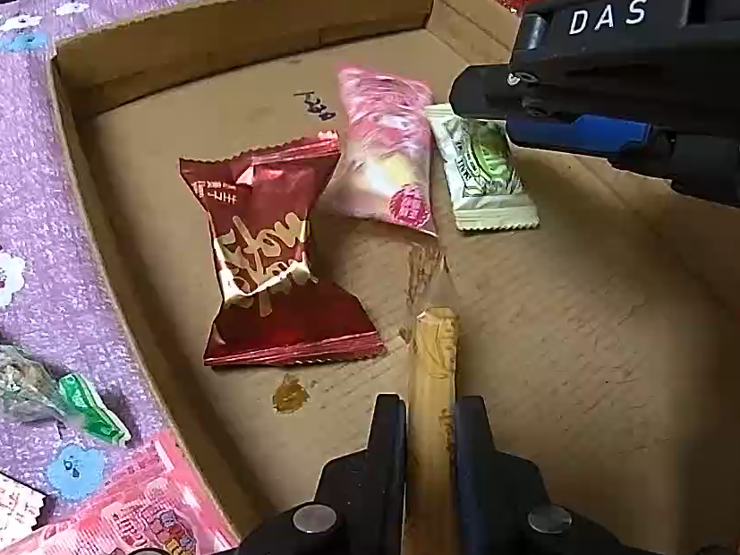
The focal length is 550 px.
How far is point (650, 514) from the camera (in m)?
0.154
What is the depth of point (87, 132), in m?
0.196
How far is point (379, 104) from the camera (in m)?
0.212
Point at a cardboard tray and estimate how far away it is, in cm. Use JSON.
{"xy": [256, 28], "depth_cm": 22.8}
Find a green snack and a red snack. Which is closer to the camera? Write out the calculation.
Green snack: pixel (484, 171), depth: about 20.0 cm
Red snack: pixel (269, 260), depth: about 14.9 cm
Comparison: 14.9 < 20.0
Closer: red snack
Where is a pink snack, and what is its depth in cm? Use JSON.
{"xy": [386, 162], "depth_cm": 19.2}
